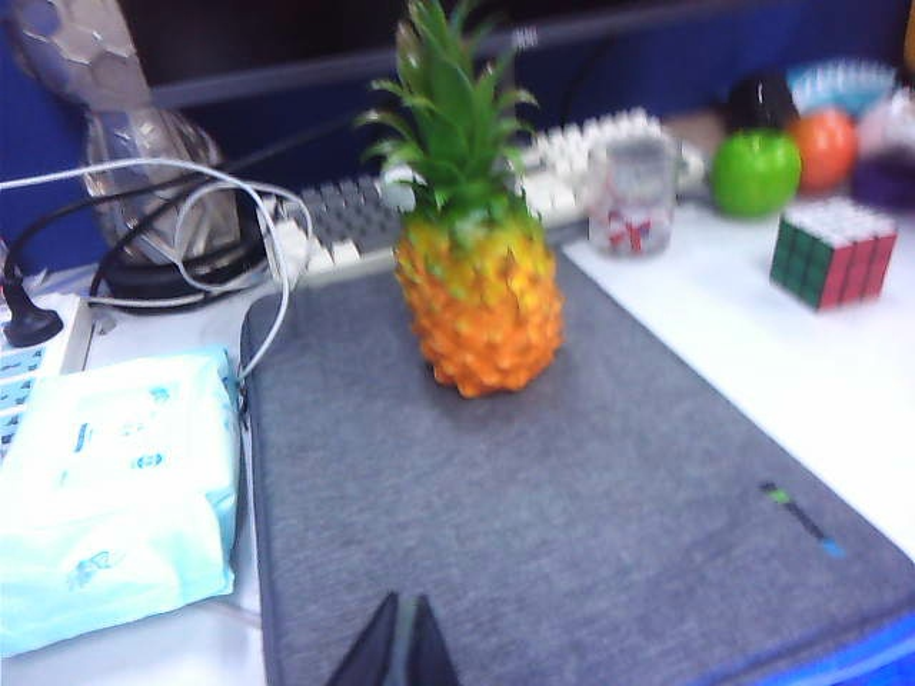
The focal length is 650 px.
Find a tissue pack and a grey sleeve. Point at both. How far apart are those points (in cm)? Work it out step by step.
Tissue pack: pixel (107, 493), depth: about 32.2 cm
Grey sleeve: pixel (572, 500), depth: about 32.9 cm
Difference across the image: about 23.1 cm
Depth difference = 32.9 - 32.2 = 0.7 cm
Distance = sqrt(difference across the image^2 + depth difference^2) = sqrt(23.1^2 + 0.7^2) = 23.1 cm
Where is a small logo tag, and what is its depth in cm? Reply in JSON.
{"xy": [801, 519], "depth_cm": 30.4}
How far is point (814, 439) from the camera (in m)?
0.383
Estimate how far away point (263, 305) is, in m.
0.525
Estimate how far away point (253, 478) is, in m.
0.369
